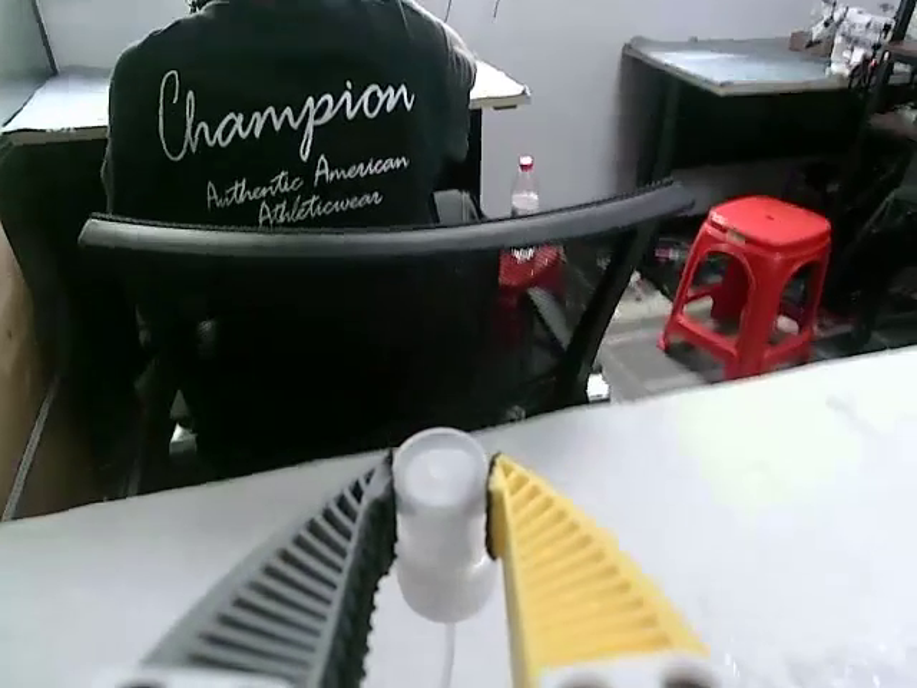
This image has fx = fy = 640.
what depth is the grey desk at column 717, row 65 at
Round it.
approximately 186 centimetres
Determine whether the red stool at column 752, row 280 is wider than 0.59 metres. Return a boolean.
false
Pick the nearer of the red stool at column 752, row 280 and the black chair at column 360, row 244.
the black chair
